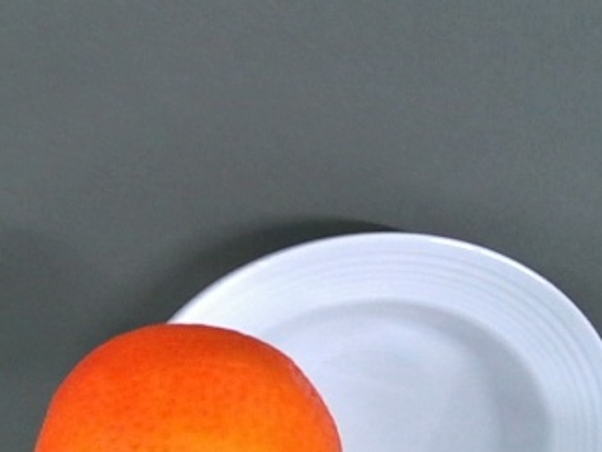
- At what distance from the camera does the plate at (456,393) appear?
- 32.5cm.
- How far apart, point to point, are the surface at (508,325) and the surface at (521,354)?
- 1.6cm.
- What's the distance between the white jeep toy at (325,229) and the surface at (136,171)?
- Can't see any white jeep toy.
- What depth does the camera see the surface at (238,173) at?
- 29.9cm.
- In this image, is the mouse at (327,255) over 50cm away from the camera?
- Not in the image.
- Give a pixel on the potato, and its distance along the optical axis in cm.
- Not in this picture.
